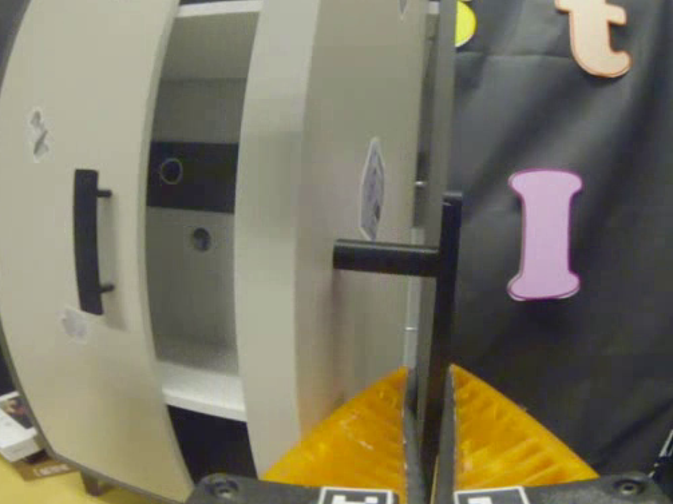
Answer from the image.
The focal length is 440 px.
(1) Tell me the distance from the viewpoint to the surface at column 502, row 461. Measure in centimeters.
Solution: Around 7.9 cm.
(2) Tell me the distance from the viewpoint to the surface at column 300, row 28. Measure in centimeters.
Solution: Around 9.8 cm.
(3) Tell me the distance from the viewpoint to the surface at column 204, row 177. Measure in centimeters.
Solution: Around 70.1 cm.
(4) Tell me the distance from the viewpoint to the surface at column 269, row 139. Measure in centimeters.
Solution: Around 10.5 cm.
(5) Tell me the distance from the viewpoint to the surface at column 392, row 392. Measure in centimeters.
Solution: Around 12.5 cm.
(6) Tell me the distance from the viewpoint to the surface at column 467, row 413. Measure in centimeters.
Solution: Around 10.4 cm.
